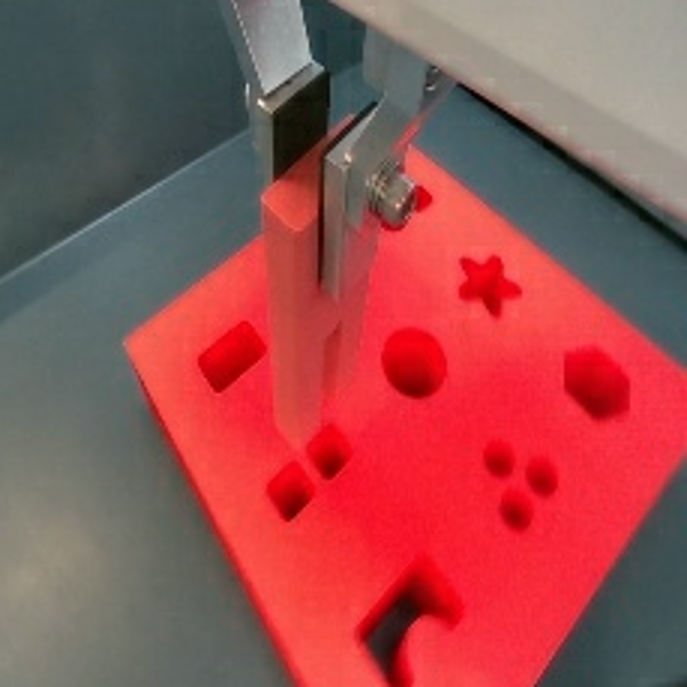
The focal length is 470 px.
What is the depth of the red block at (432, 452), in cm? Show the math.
Actual size ≈ 23.6 cm
Edge pixels: (235, 565), (638, 334)
Apparent size = √((638 - 235)² + (565 - 334)²) = 465 px
Distance from the camera = focal length × actual size / apparent size = 470 × 23.6 / 465 = 23.9 cm
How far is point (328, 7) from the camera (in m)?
0.445
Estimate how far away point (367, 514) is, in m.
0.218
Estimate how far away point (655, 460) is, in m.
0.224
